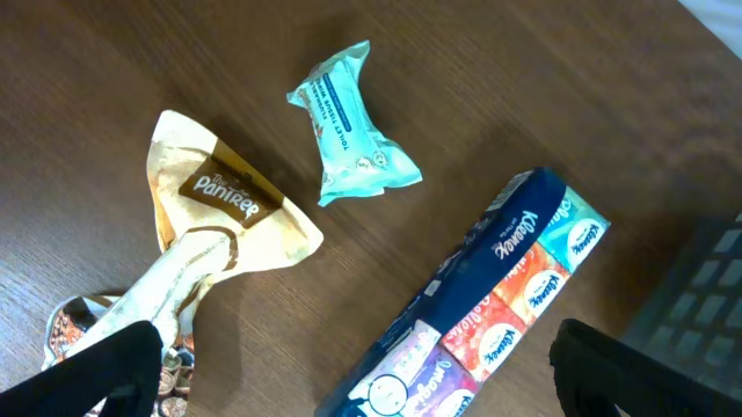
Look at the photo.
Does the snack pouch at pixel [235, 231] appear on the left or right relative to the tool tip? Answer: Left
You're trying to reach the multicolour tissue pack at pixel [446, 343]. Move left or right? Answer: Right
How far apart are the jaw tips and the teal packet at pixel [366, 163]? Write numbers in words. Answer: Twenty centimetres
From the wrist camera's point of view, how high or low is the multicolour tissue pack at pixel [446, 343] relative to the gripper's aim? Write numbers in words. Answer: Thirteen centimetres down
